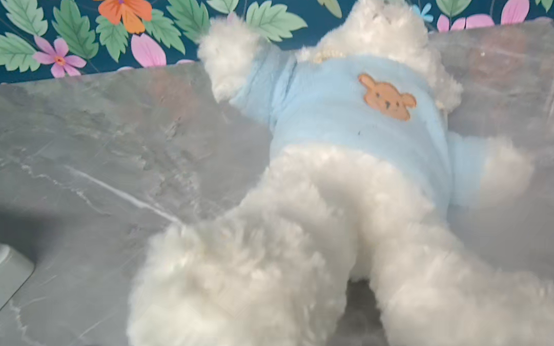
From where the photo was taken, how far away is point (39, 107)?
524 mm

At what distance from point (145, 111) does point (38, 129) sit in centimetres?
12.4

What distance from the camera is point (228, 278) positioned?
113mm

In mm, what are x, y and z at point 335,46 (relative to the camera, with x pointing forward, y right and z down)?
(249, 44, -82)

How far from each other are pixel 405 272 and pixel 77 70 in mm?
578

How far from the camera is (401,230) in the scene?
0.501 ft

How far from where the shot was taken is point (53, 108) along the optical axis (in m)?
0.515

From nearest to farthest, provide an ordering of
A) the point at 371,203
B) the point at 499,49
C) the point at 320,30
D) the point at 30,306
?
the point at 371,203 → the point at 30,306 → the point at 499,49 → the point at 320,30

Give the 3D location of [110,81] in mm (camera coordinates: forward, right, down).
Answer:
(530, -203, -106)

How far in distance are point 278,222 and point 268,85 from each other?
115 millimetres

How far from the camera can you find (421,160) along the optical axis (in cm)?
17.9

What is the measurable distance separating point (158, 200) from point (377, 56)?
22.5 centimetres

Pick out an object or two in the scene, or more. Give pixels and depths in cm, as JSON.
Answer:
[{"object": "white plush bear", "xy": [352, 209], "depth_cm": 16.5}]

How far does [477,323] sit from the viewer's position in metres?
0.109

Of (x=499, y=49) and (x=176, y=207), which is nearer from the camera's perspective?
(x=176, y=207)

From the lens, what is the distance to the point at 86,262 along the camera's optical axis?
0.312m

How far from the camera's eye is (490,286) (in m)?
0.117
